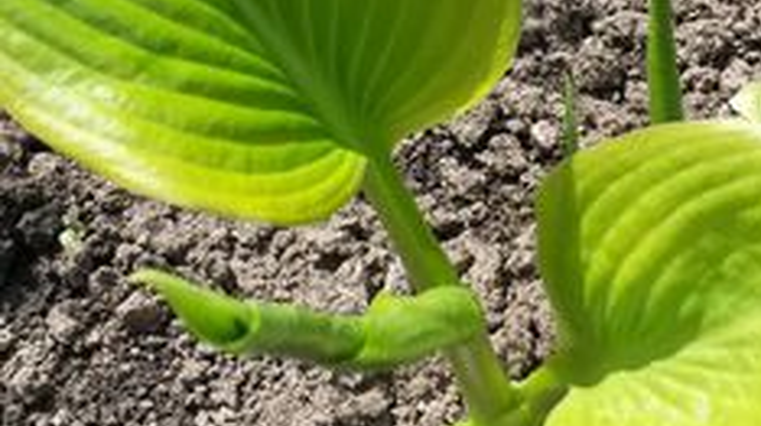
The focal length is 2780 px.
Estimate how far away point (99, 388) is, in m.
0.84
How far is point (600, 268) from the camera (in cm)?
69.0
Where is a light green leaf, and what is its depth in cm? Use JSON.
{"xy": [323, 330], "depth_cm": 61.2}
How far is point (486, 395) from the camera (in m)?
0.75
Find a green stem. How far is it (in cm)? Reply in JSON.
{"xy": [437, 271], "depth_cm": 74.3}
